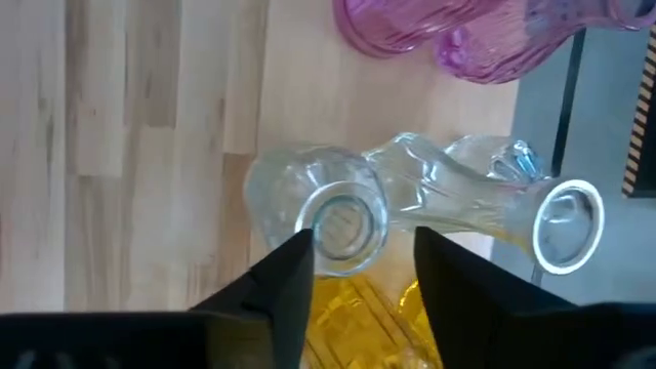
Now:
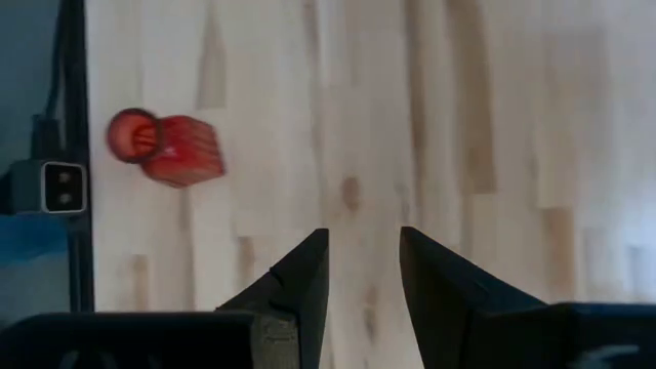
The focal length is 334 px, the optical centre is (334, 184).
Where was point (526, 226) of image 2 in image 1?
[204, 168]
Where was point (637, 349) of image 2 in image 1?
on the gripper
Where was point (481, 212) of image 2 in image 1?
[152, 147]
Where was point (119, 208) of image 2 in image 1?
out of view
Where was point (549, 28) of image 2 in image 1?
out of view
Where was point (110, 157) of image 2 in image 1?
out of view
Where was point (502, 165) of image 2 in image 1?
[184, 100]
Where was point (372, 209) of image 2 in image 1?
[0, 123]
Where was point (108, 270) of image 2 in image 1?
out of view
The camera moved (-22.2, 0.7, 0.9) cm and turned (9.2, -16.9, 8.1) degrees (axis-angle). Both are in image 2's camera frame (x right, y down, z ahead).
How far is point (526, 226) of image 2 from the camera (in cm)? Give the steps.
Same point in image 1: (204, 168)
Lens distortion: small
Without the rotation = (204, 168) rotated by (-9.2, 16.9, -8.1) degrees = (311, 232)
Shift in x = 311 - 526 = -215 px
Pixels from centre = 311 - 334 = -23 px
Depth = (focal length · move right - pixels from centre · move ahead) / shift = (334 · (-22.2) - (-23) · 0.9) / (-215) = (-7414.8 - (-20.7)) / (-215) = -7394.1 / (-215) = 34.4 cm
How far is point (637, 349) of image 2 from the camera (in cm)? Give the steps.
Same point in image 1: it moves with the camera, so can't triangulate
Depth ≈ 3.7 cm
